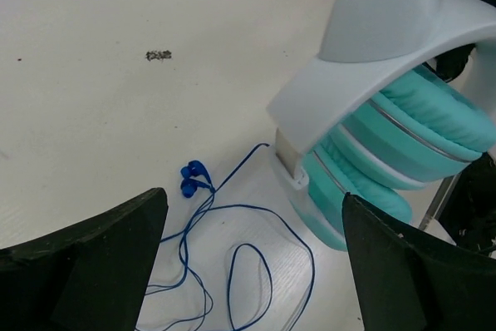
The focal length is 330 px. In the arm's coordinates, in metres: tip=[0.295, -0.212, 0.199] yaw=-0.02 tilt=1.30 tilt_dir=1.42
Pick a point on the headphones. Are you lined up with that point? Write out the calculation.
Headphones: at (416, 135)
Where the gripper would land, going straight down: (174, 247)
Gap right in the picture: about 0.055 m
Gap up in the picture: about 0.024 m
Picture right, in the arm's axes = (cos(yaw), sin(yaw)) = (cos(-0.02), sin(-0.02)) = (1.000, -0.020)
Picture up, in the arm's axes = (-sin(yaw), cos(yaw)) = (0.020, 1.000)
Move = gap right * picture right + gap up * picture up = 0.055 * (1.000, -0.020) + 0.024 * (0.020, 1.000) = (0.055, 0.023) m
Target = tip + move = (0.295, -0.212) + (0.055, 0.023) = (0.350, -0.189) m
Length of the move = sqrt(0.055^2 + 0.023^2) = 0.060 m
Lined up (within 0.02 m)? 0.060 >= 0.02, so no
